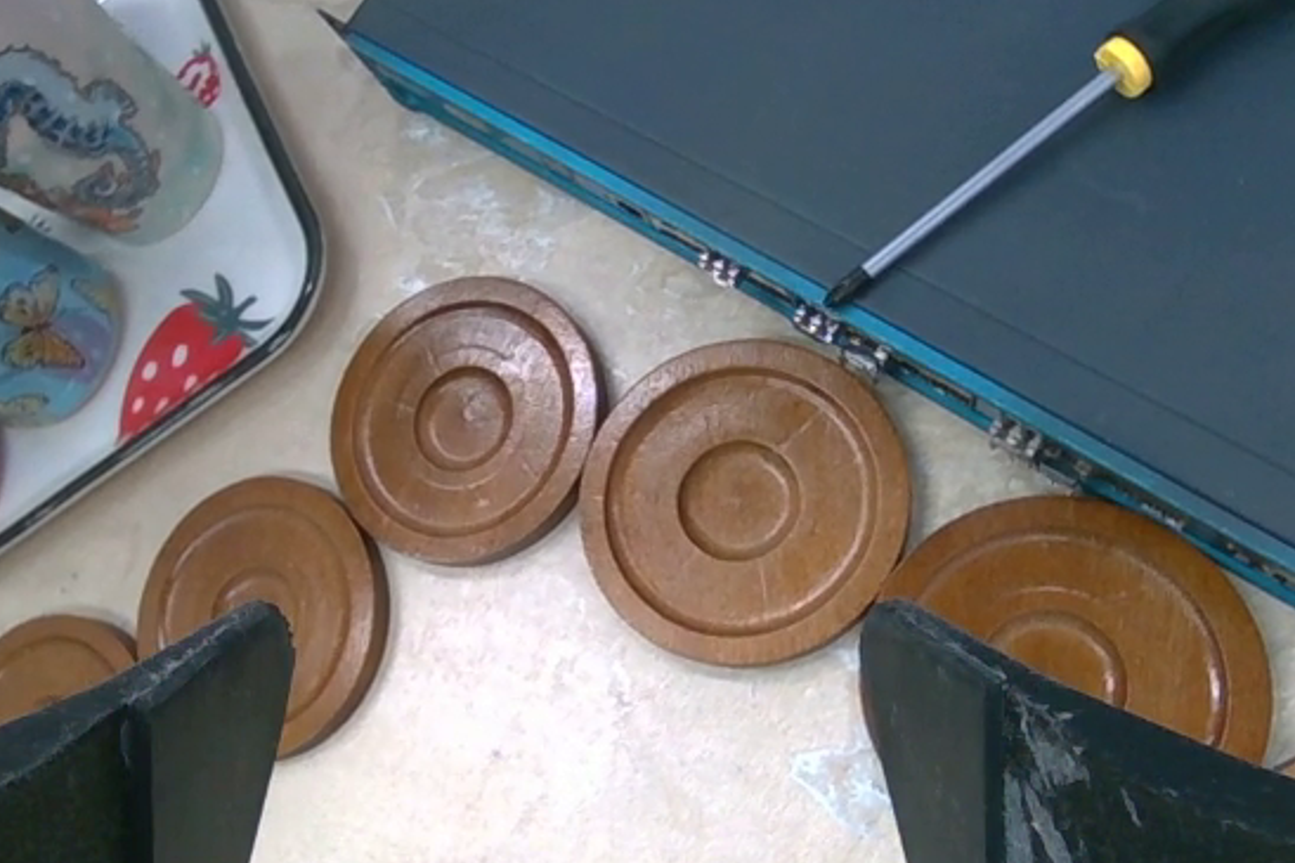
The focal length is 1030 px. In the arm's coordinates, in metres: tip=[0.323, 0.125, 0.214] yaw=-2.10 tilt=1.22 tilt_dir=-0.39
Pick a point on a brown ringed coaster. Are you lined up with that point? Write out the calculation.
Brown ringed coaster: at (1071, 580)
Where the gripper would land if lowered straight down: (804, 732)
Offset right in the picture ≈ 0.082 m
Offset up in the picture ≈ 0.040 m
Picture right, in the arm's axes = (cos(yaw), sin(yaw)) = (cos(-2.10), sin(-2.10)) = (-0.505, -0.863)
Picture up, in the arm's axes = (-sin(yaw), cos(yaw)) = (0.863, -0.505)
Move = offset right × picture right + offset up × picture up = 0.082 × (-0.505, -0.863) + 0.040 × (0.863, -0.505) = (-0.007, -0.091) m
New position = tip + move = (0.323, 0.125) + (-0.007, -0.091) = (0.316, 0.034) m
Length of the move = √((-0.007)² + (-0.091)²) = 0.091 m
Lined up (within 0.02 m)? 0.091 ≥ 0.02, so no
